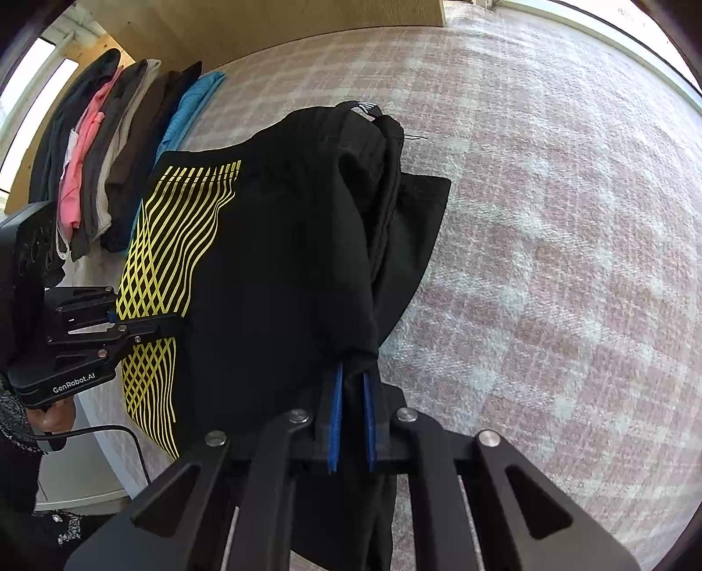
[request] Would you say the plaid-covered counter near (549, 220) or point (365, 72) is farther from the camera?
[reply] That's point (365, 72).
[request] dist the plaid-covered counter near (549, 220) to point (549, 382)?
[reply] Somewhere around 8.1 centimeters.
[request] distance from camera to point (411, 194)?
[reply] 13.1 centimeters, roughly.
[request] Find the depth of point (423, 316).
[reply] Roughly 12.4 centimeters from the viewpoint.
